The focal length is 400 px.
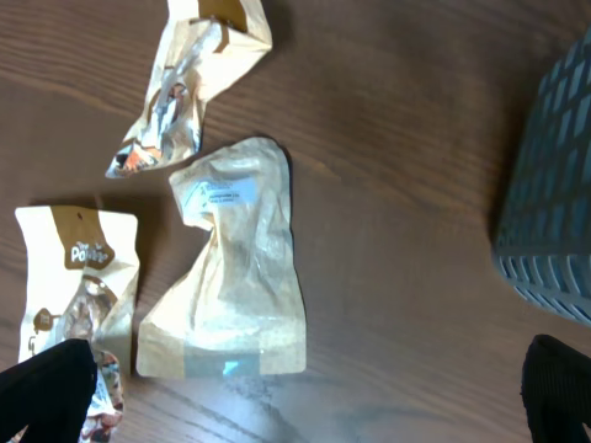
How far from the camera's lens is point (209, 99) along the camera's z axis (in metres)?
0.406

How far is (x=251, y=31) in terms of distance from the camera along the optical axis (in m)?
0.345

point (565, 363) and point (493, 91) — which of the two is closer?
point (565, 363)

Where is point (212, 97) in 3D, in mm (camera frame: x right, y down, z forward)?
(-87, -129, 413)

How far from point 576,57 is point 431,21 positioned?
15.5 cm

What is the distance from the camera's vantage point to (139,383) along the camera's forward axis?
1.266 ft

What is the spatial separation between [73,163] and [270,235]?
0.743 feet

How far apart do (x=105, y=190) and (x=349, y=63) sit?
283mm

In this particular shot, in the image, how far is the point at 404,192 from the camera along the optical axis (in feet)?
1.296

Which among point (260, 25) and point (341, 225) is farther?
point (341, 225)

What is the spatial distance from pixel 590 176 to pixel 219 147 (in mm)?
307

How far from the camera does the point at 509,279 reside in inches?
13.54

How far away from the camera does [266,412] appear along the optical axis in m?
0.378

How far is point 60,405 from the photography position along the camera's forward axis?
84 mm

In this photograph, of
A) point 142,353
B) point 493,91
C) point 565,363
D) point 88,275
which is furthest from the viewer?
point 493,91

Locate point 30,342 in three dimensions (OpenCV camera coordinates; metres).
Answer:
(-0.266, 0.121, 0.390)

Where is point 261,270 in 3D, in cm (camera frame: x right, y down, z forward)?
(-3.2, 4.5, 37.0)

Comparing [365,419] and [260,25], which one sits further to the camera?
[365,419]

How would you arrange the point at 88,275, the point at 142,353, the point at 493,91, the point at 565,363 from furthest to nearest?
1. the point at 493,91
2. the point at 88,275
3. the point at 142,353
4. the point at 565,363

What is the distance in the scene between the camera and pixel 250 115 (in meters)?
0.410

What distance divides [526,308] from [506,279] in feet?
0.175

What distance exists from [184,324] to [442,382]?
0.244 meters

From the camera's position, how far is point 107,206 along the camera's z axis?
406 millimetres
